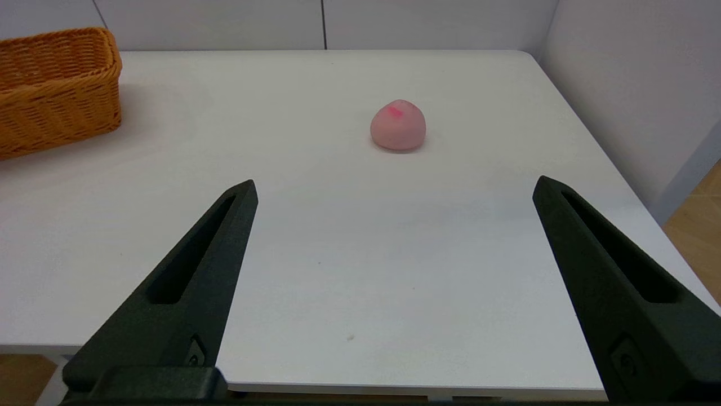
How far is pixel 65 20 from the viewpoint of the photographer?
63.6 centimetres

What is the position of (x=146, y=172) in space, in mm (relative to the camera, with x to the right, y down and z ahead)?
(-237, -36, 399)

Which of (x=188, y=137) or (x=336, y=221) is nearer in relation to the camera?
(x=336, y=221)

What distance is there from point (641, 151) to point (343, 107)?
13.70 inches

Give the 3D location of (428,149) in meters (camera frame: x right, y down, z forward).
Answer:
(0.079, -0.065, 0.423)

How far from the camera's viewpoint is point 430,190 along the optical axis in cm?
36.9

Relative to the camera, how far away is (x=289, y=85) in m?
0.550

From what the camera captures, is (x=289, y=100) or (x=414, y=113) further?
(x=289, y=100)

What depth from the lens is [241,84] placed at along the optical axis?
21.90 inches

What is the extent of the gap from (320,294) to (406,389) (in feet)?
0.305

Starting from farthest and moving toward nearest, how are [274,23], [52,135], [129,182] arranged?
[274,23], [52,135], [129,182]

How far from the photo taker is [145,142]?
1.450ft

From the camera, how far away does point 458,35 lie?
63.6 cm

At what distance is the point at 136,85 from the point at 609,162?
0.657m

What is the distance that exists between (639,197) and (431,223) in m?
0.232

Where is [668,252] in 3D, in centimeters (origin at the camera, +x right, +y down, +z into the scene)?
(26.0, 4.0, 30.6)

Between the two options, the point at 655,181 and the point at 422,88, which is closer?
the point at 655,181

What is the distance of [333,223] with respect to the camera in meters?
0.338

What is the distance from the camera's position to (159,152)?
42.6 cm

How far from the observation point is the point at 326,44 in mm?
652

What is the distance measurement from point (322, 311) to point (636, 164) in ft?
1.188

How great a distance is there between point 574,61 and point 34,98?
686 millimetres

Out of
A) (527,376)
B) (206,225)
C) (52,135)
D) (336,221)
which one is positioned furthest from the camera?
(52,135)
